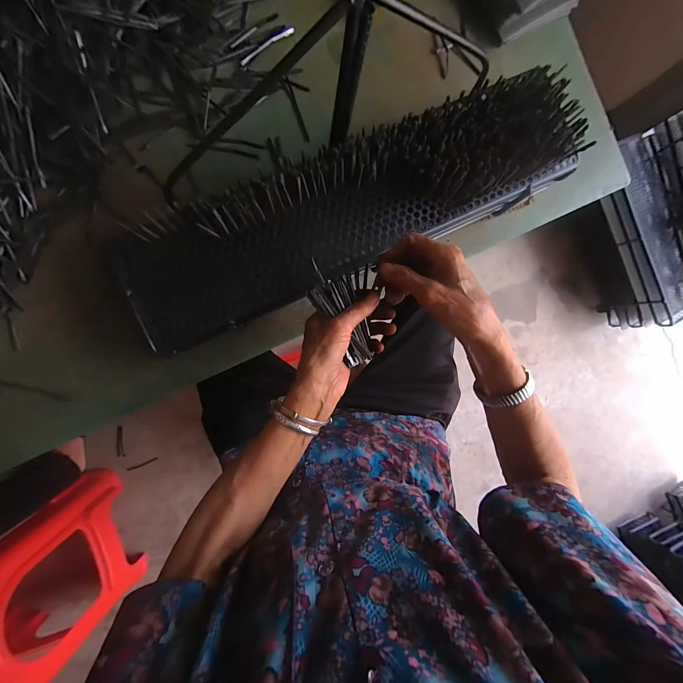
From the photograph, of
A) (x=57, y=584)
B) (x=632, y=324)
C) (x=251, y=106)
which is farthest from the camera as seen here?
(x=632, y=324)

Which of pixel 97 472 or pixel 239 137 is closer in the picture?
pixel 239 137

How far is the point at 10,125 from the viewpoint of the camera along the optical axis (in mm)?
345

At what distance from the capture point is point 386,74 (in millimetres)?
465

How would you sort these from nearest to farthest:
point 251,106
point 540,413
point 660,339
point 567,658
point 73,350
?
point 567,658 < point 540,413 < point 73,350 < point 251,106 < point 660,339

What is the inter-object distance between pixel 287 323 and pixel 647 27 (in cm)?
145.5

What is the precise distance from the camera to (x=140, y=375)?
380mm

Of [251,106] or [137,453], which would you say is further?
[137,453]

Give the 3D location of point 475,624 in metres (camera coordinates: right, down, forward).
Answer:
(0.083, 0.176, 0.181)

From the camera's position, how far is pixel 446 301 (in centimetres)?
28.1

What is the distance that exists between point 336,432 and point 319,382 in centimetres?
15.3

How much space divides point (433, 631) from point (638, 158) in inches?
62.85

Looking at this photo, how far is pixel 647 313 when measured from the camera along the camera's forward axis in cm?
100.6

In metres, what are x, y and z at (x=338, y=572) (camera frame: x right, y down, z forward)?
(-0.002, 0.181, 0.228)

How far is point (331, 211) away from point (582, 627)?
1.363ft

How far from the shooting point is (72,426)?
1.261 feet

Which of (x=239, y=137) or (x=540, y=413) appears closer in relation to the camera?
(x=540, y=413)

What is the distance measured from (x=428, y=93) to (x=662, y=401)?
5.826 feet

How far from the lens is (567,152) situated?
391 millimetres

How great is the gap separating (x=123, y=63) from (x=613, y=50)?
145.8cm

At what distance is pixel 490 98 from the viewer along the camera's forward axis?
0.35 meters

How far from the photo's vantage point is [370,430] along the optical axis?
0.42 metres

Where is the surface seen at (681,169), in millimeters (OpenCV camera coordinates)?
(1121, -569, 959)
